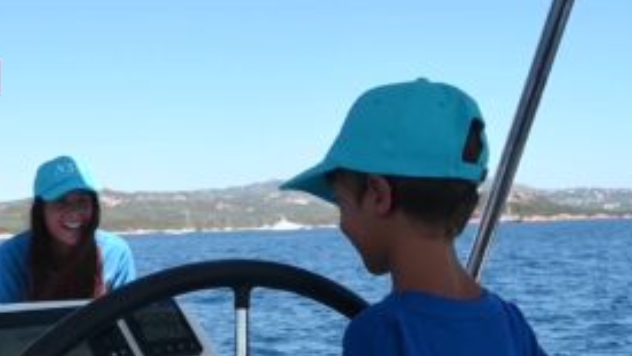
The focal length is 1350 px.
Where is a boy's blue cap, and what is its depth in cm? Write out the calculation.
Position in the image: (405, 138)
Opposite edges: (283, 184), (481, 120)
Size in the image = √((481 - 283)² + (184 - 120)²) = 208 px
Real size ≈ 24.5 cm
Distance = focal length · real size / size in the image = 1350 · 24.5 / 208 = 159.0 cm
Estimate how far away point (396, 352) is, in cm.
154.3
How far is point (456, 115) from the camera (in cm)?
159.6
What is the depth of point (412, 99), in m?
1.597
